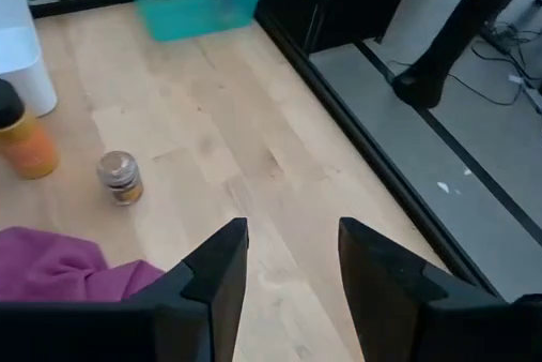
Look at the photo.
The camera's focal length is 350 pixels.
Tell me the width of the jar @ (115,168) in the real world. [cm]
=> 3.6
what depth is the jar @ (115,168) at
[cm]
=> 34.4
